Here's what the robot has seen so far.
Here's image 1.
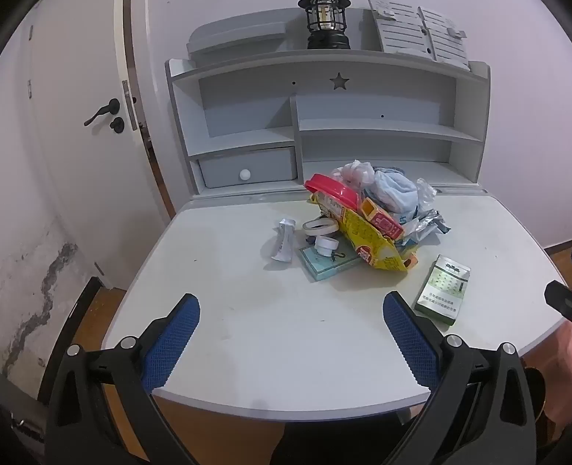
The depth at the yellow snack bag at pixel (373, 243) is 25 cm.
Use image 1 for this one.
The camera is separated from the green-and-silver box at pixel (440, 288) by 22 cm.
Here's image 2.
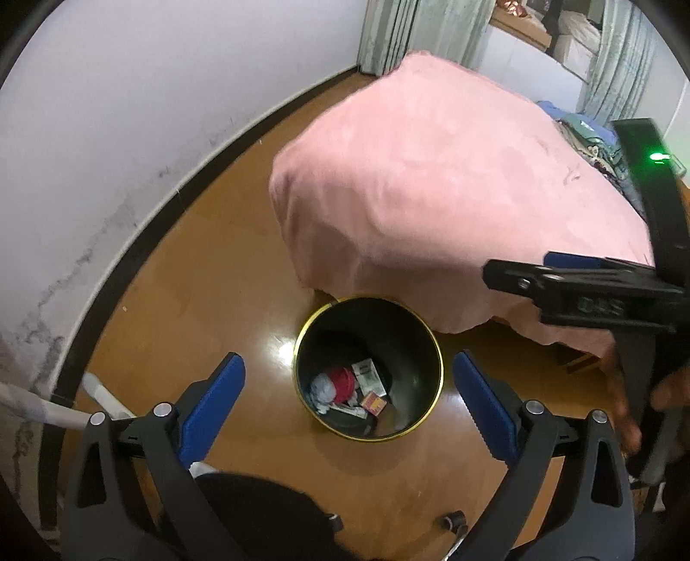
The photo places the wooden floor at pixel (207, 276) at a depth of 74 cm.
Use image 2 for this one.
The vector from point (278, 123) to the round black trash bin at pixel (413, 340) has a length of 135 cm.
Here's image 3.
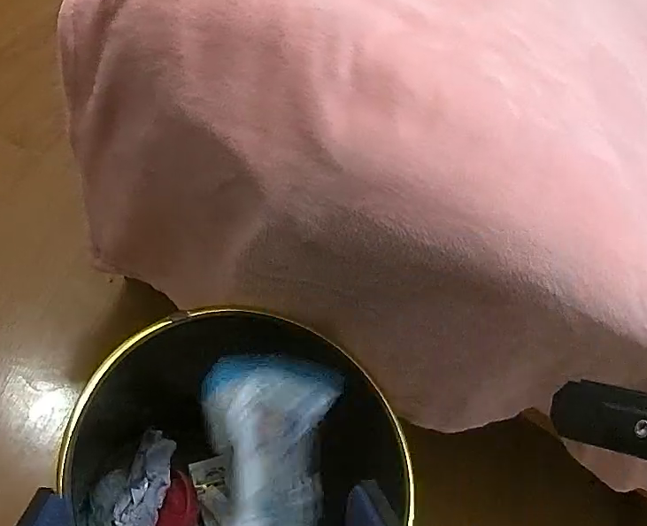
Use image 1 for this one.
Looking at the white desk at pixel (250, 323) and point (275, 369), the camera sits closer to point (275, 369).
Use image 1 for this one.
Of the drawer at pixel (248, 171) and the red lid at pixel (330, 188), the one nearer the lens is the red lid.
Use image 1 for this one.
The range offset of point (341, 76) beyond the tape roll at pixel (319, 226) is 14 cm.
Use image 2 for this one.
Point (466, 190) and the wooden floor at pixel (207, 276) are 73 cm apart.
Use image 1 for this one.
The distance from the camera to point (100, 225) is 73 cm.
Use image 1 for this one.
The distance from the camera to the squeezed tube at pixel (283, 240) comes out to 34 cm.
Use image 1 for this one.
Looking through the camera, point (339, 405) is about 16 cm away.
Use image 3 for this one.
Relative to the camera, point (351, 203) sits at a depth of 32 cm.
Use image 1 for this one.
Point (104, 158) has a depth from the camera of 55 cm.
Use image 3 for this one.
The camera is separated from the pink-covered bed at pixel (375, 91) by 31 cm.
